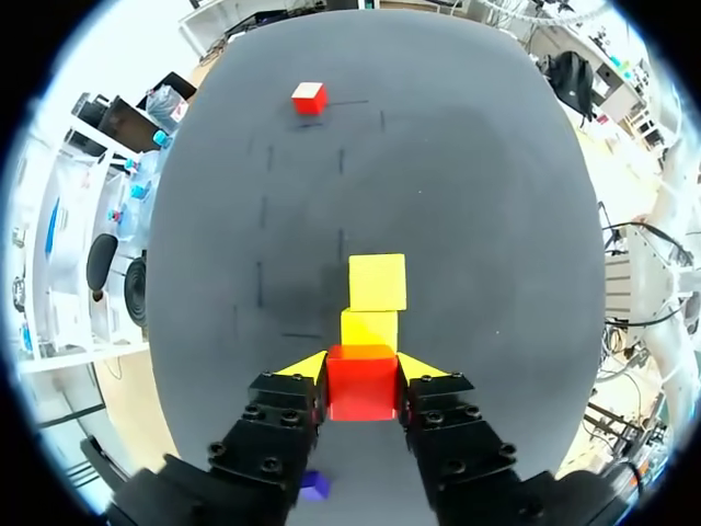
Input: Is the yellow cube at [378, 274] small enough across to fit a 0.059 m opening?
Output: yes
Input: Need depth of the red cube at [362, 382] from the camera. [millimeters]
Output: 96 mm
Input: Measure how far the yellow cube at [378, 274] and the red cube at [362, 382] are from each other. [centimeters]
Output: 5.6 cm
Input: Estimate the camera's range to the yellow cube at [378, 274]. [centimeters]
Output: 12.2 cm
